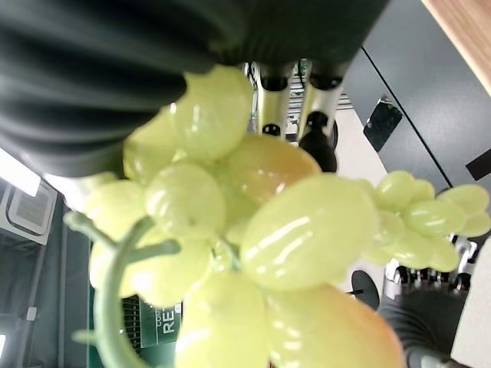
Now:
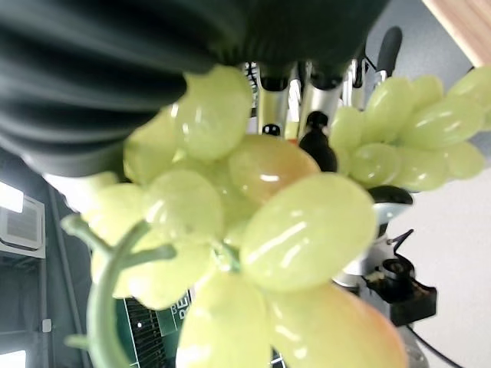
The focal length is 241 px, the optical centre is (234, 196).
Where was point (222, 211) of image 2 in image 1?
moved
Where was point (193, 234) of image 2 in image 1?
moved
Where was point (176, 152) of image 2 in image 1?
moved
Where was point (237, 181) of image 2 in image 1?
moved
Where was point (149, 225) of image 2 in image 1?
moved
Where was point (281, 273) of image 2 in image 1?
moved
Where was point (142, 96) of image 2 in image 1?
on the gripper
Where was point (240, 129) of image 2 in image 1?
on the gripper
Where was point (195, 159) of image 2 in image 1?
moved
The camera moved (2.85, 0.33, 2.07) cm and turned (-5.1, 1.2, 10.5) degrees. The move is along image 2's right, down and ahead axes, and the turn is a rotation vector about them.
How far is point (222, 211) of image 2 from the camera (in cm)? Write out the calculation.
Same point in image 1: it moved, so can't triangulate
Estimated depth ≈ 7.6 cm
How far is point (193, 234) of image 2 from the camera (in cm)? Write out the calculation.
Same point in image 1: it moved, so can't triangulate
Estimated depth ≈ 6.9 cm
